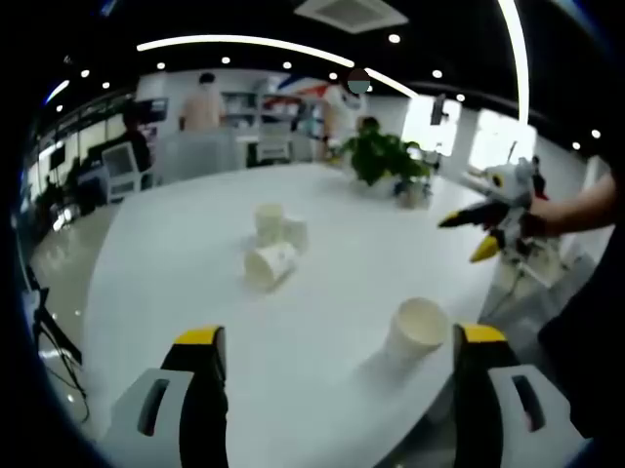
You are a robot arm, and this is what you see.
Query: Camera-to-small container @ (415, 191) range?
A. 794 mm
B. 216 mm
C. 113 mm
D. 414 mm
Result: A
Query: What distance separates the round white table @ (186, 205) from the camera?
A. 597 mm
B. 1082 mm
C. 329 mm
Result: A
Query: Need depth of the potted green plant @ (383, 156) from the camera.
A. 435 mm
B. 1192 mm
C. 262 mm
D. 720 mm
Result: D
Query: Which has the larger depth value, pixel (368, 394) or pixel (327, 166)?
A. pixel (327, 166)
B. pixel (368, 394)
Result: A
Query: How far away from the viewer does pixel (372, 409) sit?
A. 320 mm
B. 193 mm
C. 117 mm
D. 70 mm
Result: B
Query: need distance the small container @ (415, 191) to the potted green plant @ (383, 156)
A. 46 mm
B. 202 mm
C. 123 mm
D. 75 mm
Result: B
